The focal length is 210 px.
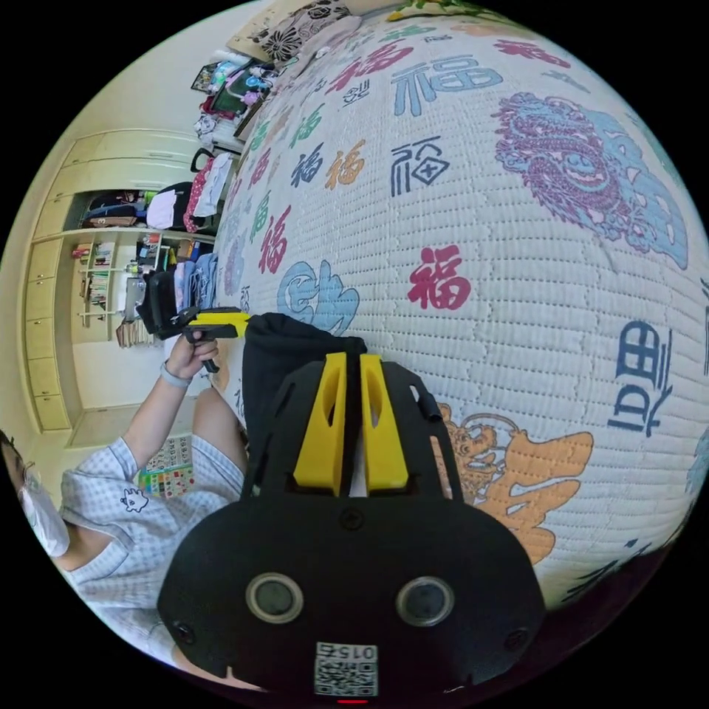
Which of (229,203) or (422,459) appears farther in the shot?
(229,203)

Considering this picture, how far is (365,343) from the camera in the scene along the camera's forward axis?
0.564ft

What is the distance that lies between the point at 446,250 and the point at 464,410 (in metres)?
0.104

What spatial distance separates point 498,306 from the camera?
0.331 ft

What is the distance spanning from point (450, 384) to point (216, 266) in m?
0.791

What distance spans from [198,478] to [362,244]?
26.56 inches

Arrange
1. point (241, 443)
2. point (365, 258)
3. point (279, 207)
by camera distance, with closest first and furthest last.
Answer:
point (365, 258)
point (279, 207)
point (241, 443)

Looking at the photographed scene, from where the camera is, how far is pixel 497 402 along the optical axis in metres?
0.105

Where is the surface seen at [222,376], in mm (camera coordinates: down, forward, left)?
(46, 521, 379)

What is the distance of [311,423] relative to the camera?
0.246 feet

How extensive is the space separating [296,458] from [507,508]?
0.471 ft

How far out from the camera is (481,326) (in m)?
0.110

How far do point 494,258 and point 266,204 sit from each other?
1.284 ft

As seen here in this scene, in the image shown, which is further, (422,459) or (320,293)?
(320,293)

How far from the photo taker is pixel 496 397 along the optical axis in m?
0.105

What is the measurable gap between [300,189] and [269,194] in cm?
13.1

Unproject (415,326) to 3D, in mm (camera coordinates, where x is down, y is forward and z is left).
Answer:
(-24, 139, -42)

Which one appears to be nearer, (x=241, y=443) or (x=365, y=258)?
(x=365, y=258)

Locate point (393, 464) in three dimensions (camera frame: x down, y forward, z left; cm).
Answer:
(3.4, 6.3, -1.3)

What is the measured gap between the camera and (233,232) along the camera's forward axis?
0.464 meters

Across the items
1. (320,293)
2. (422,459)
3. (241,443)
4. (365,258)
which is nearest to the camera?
(422,459)

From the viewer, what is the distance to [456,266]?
0.115 meters

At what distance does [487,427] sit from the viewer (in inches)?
4.28
